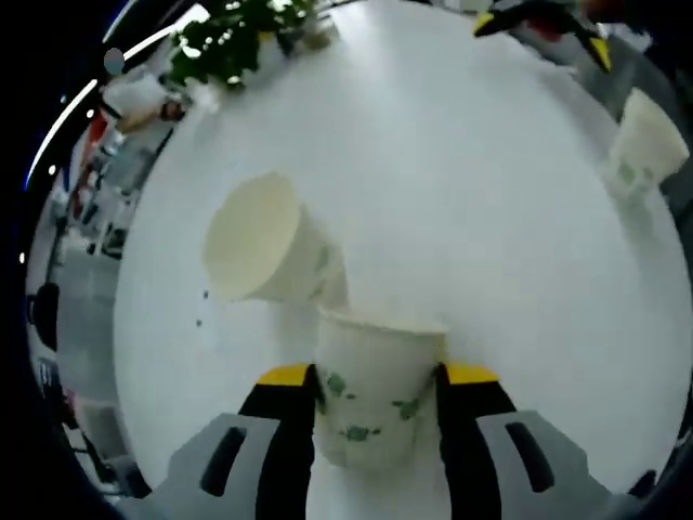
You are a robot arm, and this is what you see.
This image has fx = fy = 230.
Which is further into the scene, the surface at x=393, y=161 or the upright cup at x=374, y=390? the surface at x=393, y=161
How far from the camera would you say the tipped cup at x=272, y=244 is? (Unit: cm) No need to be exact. approximately 10 cm
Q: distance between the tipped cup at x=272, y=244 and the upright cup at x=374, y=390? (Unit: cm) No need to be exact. approximately 8 cm
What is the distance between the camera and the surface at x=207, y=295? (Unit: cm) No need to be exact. approximately 21 cm
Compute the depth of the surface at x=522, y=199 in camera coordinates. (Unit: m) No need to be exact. approximately 0.15 m
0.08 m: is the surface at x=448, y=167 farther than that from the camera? yes
